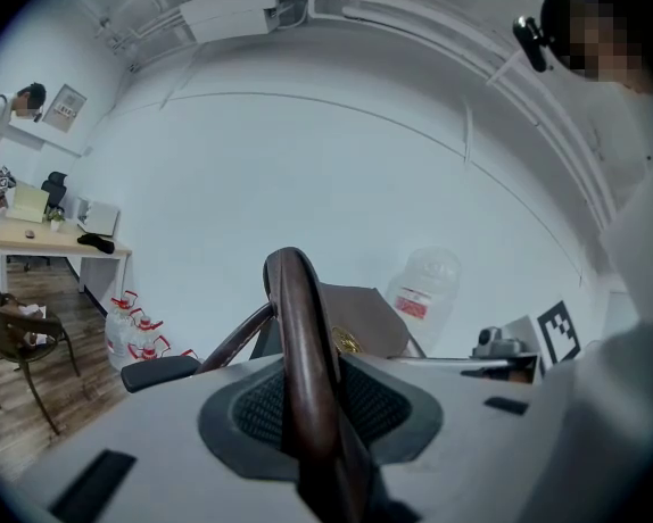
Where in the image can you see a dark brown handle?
[298,315]

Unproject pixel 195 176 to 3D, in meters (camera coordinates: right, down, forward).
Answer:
(-0.810, -0.538, 0.839)

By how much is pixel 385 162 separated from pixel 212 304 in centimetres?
123.4

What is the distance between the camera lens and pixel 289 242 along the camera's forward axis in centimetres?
83.0

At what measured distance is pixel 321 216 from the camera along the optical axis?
84.1 cm

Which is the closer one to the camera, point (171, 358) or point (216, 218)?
point (171, 358)

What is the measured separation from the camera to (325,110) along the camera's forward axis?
87.8 centimetres

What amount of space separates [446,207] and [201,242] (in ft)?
4.599

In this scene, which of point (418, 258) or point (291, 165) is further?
point (291, 165)

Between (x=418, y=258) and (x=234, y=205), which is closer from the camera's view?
(x=418, y=258)

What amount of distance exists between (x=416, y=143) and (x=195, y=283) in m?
1.551

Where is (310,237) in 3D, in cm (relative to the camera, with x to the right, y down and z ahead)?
(-8.1, -12.1, 83.4)

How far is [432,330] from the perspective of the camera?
63.2 cm

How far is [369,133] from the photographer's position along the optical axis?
34.39 inches

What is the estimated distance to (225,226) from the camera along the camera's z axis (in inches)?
32.50

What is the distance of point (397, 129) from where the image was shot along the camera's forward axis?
881 mm

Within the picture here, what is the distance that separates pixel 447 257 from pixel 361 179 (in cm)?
57.2

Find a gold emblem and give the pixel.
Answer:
(344,342)

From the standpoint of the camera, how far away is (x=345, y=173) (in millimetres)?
856
